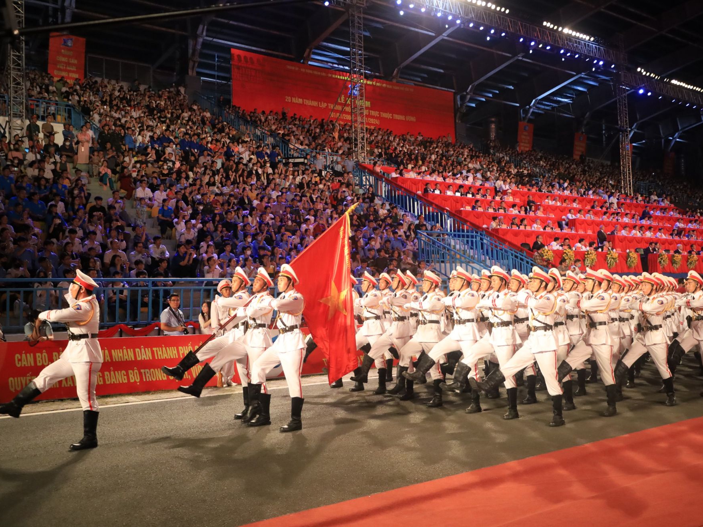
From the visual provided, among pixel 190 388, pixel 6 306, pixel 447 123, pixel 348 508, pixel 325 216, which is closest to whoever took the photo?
pixel 348 508

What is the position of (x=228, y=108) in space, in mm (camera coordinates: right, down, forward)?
(-5399, -6824, 24717)

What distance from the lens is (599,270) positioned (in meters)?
9.04

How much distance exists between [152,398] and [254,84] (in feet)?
65.6

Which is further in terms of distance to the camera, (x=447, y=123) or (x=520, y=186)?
(x=447, y=123)

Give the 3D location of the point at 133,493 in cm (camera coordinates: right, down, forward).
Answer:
(-185, 195, 479)

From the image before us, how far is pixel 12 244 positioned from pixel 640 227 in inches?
972

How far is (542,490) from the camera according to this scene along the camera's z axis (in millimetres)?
4786

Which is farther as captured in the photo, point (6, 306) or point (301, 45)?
point (301, 45)

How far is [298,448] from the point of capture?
6129 millimetres

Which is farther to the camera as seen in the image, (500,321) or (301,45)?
(301,45)

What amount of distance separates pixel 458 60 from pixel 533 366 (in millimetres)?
27758

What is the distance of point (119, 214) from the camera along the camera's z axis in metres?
12.6

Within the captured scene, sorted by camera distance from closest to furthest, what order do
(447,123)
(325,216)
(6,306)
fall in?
(6,306) < (325,216) < (447,123)

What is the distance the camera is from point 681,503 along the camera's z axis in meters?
4.44

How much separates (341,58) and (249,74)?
23.6 feet

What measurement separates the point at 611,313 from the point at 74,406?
853 centimetres

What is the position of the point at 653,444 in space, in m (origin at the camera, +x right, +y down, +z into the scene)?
(3.37, 2.02, 6.19)

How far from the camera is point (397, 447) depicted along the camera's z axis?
20.0 feet

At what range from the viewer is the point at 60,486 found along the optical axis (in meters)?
4.97

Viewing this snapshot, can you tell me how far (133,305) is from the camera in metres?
10.3

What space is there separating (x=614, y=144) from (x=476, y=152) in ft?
57.1

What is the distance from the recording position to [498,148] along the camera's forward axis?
3384cm
